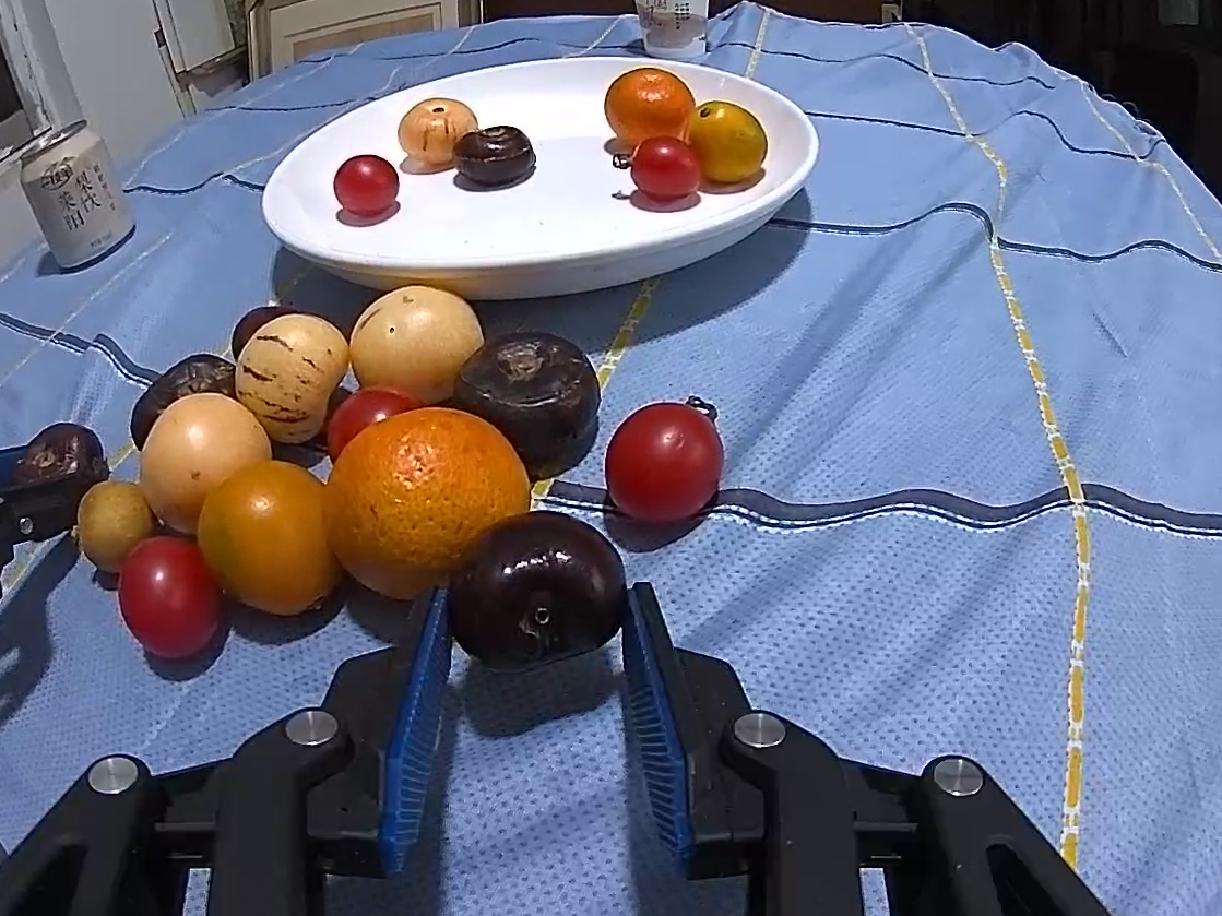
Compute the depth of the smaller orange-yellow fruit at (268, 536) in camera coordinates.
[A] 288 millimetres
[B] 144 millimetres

B

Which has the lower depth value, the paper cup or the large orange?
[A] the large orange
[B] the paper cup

A

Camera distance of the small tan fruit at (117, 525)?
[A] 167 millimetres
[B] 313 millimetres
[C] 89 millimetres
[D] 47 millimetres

A

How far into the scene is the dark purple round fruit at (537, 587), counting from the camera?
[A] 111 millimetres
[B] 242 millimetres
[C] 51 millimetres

A

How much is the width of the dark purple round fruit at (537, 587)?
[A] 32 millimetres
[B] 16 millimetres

A

